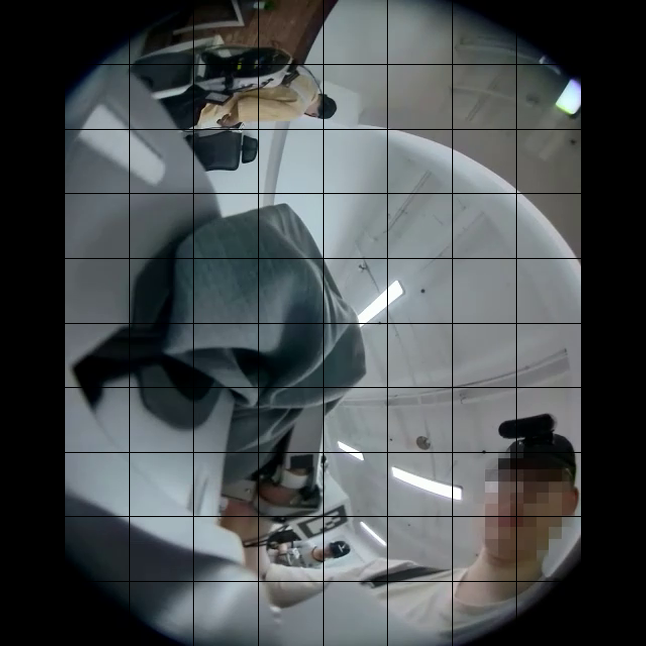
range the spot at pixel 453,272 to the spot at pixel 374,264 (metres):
1.5
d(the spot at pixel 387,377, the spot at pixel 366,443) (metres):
2.6
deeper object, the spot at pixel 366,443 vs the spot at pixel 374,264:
spot at pixel 366,443
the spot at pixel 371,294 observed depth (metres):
3.1
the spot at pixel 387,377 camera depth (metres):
3.0
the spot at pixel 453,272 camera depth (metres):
1.6
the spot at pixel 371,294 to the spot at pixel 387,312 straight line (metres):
0.6
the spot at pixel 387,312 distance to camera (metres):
2.8
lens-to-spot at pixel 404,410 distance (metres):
2.7
